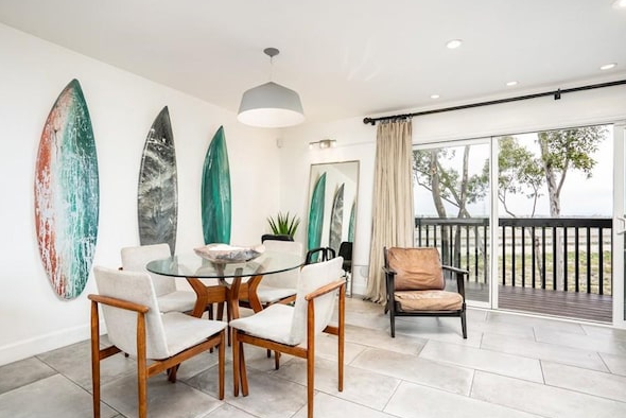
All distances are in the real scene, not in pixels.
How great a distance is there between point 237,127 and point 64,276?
108 inches

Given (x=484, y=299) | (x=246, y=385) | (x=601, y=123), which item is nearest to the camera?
(x=246, y=385)

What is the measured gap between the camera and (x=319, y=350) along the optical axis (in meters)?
2.70

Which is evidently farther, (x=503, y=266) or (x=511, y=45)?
(x=503, y=266)

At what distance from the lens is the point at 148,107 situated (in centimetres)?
343

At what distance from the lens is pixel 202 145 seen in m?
4.05

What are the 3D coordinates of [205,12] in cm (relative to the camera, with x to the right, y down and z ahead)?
(-75, -137, 228)

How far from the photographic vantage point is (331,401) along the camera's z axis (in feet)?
6.44

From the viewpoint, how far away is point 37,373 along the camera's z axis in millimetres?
2243

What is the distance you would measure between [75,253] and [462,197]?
422cm

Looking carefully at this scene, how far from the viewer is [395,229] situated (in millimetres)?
4269

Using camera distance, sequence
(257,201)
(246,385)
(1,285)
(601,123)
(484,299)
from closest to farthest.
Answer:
(246,385) → (1,285) → (601,123) → (484,299) → (257,201)

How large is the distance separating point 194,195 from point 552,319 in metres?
4.28

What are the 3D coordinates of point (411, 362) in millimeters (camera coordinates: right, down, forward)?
(752, 1179, 2520)

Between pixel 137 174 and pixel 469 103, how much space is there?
387 cm

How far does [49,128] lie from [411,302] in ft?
11.3

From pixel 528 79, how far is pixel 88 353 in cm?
480

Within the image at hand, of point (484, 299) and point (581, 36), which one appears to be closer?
point (581, 36)

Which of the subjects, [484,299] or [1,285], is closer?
[1,285]

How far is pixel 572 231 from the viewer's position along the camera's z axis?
463 cm

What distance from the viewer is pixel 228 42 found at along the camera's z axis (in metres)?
2.69

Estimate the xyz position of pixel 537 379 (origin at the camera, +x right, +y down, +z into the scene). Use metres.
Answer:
(1.55, 1.18, 2.29)

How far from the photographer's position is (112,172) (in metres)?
3.11
